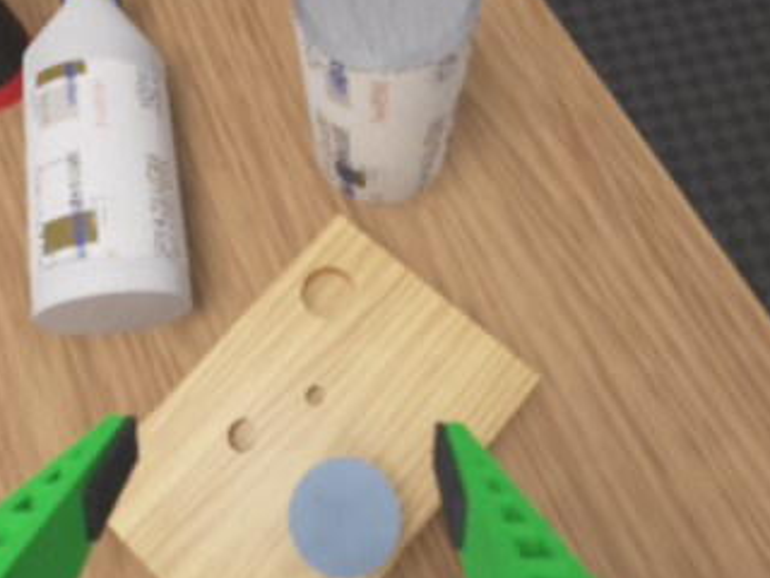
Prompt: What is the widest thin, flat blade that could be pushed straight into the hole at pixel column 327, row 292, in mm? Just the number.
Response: 24

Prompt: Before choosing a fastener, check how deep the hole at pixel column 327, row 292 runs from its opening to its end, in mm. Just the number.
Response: 13

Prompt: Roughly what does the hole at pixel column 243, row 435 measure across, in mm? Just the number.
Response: 14

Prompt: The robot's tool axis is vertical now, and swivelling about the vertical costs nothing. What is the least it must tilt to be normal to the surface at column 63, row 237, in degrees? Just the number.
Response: 13

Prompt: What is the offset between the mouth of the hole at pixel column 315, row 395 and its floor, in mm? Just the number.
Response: 13

